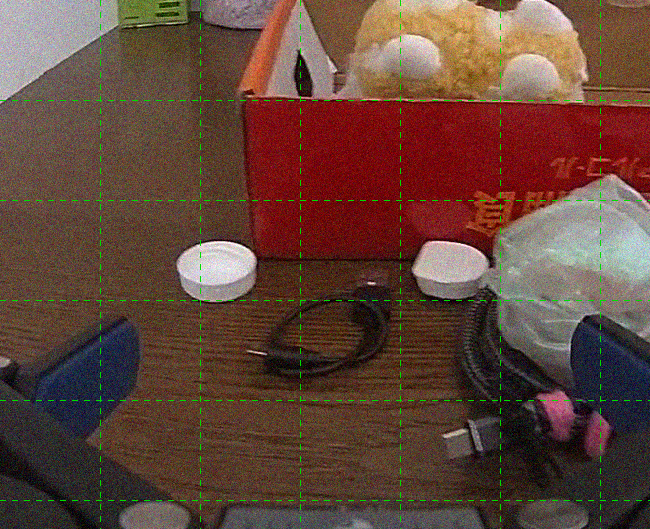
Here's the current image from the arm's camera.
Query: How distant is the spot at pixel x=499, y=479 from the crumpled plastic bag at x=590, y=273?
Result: Approx. 0.064 metres.
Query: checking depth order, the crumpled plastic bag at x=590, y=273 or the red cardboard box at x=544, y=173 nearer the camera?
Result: The crumpled plastic bag.
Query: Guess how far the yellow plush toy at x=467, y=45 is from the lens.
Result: Approx. 0.265 metres.
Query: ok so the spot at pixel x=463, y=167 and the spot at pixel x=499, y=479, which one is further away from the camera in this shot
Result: The spot at pixel x=463, y=167.
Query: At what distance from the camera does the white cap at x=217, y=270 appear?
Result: Approx. 0.258 metres.
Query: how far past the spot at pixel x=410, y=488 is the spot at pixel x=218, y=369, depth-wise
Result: Approx. 0.042 metres.
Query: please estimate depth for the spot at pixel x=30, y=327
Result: Approx. 0.241 metres.
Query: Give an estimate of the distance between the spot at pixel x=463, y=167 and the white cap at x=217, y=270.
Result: Approx. 0.101 metres.
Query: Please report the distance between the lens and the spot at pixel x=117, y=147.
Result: Approx. 0.378 metres.
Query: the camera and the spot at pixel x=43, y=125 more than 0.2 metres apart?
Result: Yes.
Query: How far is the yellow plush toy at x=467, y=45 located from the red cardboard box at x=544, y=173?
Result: Approx. 0.063 metres.
